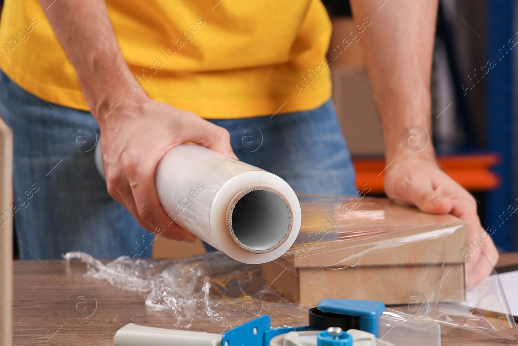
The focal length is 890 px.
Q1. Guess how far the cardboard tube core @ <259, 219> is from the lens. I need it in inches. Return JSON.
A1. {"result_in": 32.0}

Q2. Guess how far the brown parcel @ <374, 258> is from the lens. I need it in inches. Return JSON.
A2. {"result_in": 34.8}

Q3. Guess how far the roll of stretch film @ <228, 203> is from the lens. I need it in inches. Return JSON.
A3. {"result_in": 29.4}

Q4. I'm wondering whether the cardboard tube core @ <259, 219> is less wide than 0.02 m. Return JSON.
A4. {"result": false}

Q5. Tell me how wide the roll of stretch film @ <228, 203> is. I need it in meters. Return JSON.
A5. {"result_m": 0.078}

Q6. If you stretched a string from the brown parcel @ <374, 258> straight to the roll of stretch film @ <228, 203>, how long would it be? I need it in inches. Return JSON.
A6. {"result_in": 7.7}

